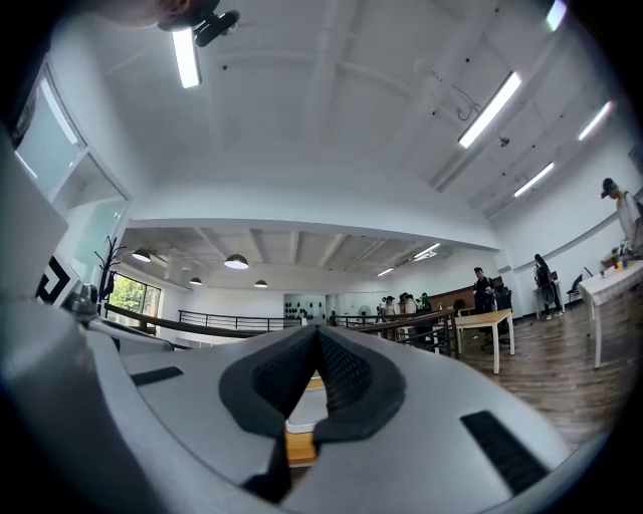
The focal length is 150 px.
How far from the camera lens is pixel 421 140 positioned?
2.114 m

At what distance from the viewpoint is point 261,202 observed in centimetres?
179.9

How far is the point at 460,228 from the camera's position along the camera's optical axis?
2.626m

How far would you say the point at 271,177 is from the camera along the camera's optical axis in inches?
78.27

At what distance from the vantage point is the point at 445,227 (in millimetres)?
2470

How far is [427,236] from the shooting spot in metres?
2.225

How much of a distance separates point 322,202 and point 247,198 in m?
0.977

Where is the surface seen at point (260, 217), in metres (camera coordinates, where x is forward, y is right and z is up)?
(1.717, -0.708, 0.427)

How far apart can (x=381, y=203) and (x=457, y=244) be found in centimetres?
201.0

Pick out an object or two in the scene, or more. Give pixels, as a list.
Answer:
- tray [306,407]

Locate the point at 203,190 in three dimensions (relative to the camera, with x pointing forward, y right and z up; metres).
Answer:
(1.697, -1.601, 0.864)

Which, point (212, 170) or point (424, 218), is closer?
point (212, 170)

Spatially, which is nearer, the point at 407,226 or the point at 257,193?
the point at 257,193

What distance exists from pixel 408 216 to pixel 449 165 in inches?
75.01

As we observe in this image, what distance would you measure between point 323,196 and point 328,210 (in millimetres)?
248

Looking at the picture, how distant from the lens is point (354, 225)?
6.408ft

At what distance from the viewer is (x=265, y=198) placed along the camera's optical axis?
6.009 feet
